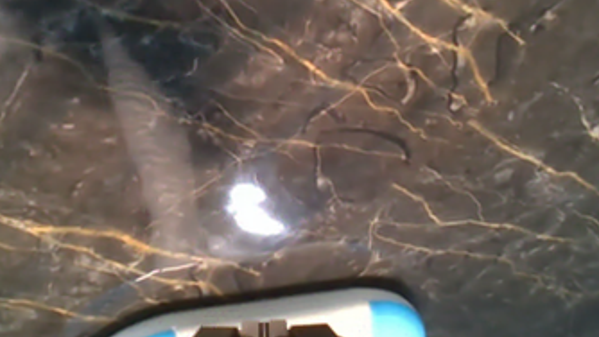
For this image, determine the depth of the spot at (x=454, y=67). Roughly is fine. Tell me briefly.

292 millimeters, roughly.

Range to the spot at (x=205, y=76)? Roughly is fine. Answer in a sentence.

It's 258 millimeters away.

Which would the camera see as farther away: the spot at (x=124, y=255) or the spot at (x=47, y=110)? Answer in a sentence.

I'd go with the spot at (x=124, y=255).

